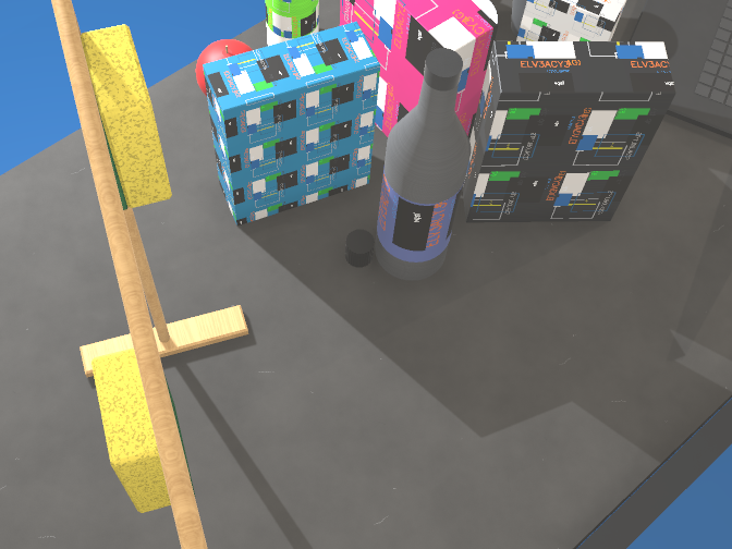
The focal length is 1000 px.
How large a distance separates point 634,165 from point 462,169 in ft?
0.698

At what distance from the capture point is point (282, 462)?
3.093 feet

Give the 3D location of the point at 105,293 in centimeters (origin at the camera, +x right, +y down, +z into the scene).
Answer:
(-26.4, 1.9, 101.7)

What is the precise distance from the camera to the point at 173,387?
973mm

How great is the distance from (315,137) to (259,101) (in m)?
0.097

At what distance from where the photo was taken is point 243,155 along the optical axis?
95.5cm

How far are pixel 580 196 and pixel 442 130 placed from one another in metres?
0.254

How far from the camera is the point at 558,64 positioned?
2.951 feet

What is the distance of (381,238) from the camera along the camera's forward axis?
1005 mm

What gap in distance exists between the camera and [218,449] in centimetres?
94.6

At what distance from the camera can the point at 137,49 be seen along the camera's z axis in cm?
202.6

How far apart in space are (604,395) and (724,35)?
0.507 meters

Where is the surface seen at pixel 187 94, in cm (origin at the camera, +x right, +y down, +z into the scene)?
(-20.2, -20.5, 114.0)

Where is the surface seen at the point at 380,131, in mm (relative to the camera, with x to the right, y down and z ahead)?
(17, -162, 1129)

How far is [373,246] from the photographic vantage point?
102.4 centimetres

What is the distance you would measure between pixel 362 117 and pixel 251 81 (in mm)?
128

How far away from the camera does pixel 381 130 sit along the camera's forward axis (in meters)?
1.127
